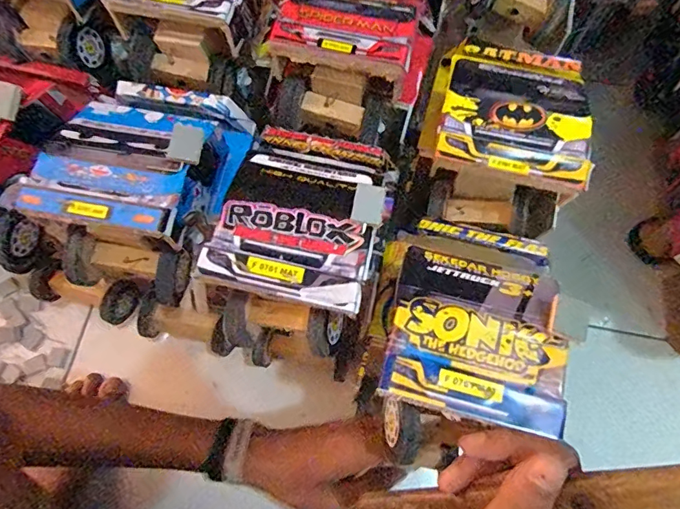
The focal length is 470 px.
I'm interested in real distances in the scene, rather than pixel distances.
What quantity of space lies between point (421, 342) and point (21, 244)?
32.8 cm

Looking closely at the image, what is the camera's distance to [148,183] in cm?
30.9

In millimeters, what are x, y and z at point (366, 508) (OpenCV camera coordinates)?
(17, 161, 296)

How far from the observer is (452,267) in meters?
0.305

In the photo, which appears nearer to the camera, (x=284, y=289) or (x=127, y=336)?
(x=284, y=289)

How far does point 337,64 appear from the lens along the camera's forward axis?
1.118 ft

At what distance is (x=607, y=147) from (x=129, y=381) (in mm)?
691

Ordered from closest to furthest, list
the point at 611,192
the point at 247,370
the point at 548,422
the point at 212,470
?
the point at 548,422 < the point at 212,470 < the point at 247,370 < the point at 611,192

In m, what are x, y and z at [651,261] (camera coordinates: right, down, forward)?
(0.405, 0.010, 0.607)

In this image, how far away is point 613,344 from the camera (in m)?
0.578

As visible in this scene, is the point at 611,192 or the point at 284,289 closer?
the point at 284,289

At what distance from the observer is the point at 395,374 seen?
0.257 m

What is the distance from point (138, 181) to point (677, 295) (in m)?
0.634

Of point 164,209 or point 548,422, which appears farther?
point 164,209

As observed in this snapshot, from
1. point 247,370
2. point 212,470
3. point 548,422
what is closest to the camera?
point 548,422

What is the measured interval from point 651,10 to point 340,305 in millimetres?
575

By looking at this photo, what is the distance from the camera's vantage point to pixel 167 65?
39.3cm

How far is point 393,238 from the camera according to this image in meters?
0.378

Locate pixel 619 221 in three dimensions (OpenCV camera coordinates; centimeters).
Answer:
(37.6, -4.4, 63.0)

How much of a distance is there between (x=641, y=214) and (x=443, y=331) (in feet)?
1.601

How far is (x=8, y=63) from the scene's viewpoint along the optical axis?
0.400 m

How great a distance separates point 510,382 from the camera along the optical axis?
0.259 m

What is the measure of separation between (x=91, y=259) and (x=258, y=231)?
0.462ft
